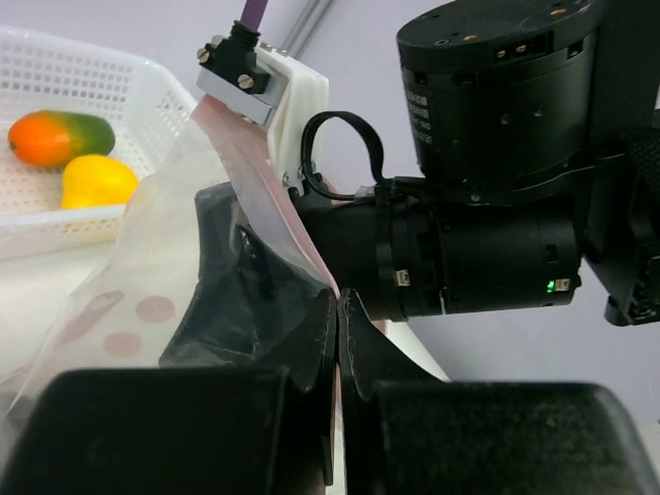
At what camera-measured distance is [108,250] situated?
0.454 meters

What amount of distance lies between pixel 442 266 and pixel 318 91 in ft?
0.305

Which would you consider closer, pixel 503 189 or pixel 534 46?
pixel 534 46

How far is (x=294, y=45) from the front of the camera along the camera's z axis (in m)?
0.780

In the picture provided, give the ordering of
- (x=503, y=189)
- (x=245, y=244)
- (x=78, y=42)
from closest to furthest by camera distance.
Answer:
(x=503, y=189)
(x=245, y=244)
(x=78, y=42)

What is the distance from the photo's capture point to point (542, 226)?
0.148 m

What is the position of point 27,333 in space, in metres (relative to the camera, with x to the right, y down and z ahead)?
(-0.274, 0.076, 0.354)

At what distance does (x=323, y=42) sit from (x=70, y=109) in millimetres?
455

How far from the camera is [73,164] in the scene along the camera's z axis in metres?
0.426

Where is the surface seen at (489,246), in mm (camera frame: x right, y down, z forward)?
(58, 0, 152)

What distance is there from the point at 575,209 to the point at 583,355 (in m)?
0.572

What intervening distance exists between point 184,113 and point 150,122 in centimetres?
6.6

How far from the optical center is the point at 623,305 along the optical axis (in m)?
0.148

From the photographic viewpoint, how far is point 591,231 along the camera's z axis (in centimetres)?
15.4

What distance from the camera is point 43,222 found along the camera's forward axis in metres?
0.317

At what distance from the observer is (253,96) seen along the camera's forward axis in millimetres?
162

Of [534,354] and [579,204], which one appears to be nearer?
[579,204]
